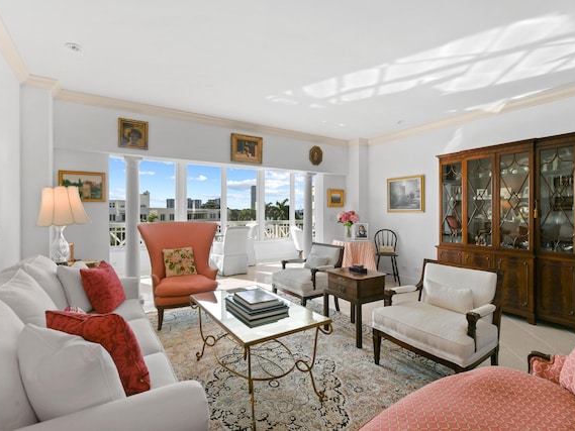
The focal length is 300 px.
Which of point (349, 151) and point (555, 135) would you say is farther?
point (349, 151)

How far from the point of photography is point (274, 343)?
2.84 meters

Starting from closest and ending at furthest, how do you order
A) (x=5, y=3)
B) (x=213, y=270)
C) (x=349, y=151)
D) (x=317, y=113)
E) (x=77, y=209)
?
(x=5, y=3)
(x=77, y=209)
(x=213, y=270)
(x=317, y=113)
(x=349, y=151)

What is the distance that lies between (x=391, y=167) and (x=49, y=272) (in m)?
5.19

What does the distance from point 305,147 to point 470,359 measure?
4.28 metres

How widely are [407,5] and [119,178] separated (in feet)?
20.6

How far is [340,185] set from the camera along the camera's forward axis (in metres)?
6.20

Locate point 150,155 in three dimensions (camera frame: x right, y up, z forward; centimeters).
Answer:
(-193, 84, 411)

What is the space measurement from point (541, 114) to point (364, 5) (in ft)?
10.2

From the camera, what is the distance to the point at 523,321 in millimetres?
3562

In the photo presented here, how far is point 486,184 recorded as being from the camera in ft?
13.1

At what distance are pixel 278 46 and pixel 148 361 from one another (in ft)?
8.41

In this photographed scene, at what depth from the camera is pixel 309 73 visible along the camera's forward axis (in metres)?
3.08

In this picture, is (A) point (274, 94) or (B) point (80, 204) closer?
(B) point (80, 204)

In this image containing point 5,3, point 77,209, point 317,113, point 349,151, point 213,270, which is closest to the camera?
point 5,3

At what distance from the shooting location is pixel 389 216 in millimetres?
5607

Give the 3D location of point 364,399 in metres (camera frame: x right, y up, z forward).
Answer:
(0.52, -1.24, 2.03)

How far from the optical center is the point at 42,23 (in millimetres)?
2243

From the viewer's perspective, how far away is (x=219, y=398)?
6.67ft

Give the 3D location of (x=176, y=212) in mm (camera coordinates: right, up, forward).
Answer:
(-2577, 71, 6791)

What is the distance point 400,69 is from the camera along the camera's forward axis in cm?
302

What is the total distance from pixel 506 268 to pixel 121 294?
423cm

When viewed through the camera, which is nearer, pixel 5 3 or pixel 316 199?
pixel 5 3
